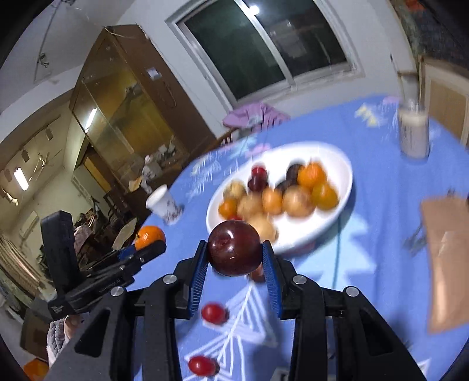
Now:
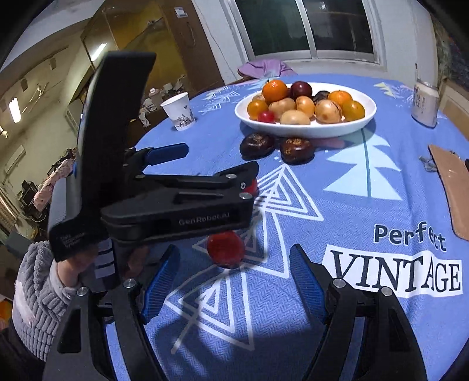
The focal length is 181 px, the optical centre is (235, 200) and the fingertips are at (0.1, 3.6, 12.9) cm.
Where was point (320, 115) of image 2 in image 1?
[289, 212]
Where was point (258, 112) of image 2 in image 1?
[229, 216]
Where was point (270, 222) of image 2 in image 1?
[236, 348]
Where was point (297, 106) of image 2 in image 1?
[263, 205]
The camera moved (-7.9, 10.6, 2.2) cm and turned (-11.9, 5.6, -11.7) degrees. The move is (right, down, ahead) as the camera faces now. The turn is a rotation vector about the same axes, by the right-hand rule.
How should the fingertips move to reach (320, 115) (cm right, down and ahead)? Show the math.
Same point in image 1: (289, 212)
Lens distortion: too large to triangulate
Depth ~ 22.8 cm
Right of the camera ~ 12.8 cm
Down from the camera ~ -12.6 cm
Offset = (right, down, depth) - fingertips = (12.8, -12.6, 22.8) - (0.1, 3.6, 12.9) = (12.7, -16.2, 9.9) cm
Between the fingers? no
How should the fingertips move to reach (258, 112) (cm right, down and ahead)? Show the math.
Same point in image 1: (229, 216)
Lens distortion: too large to triangulate
Depth ~ 27.6 cm
Right of the camera ~ 3.9 cm
Down from the camera ~ -14.7 cm
Offset = (right, down, depth) - fingertips = (3.9, -14.7, 27.6) - (0.1, 3.6, 12.9) = (3.8, -18.3, 14.7) cm
Between the fingers? no
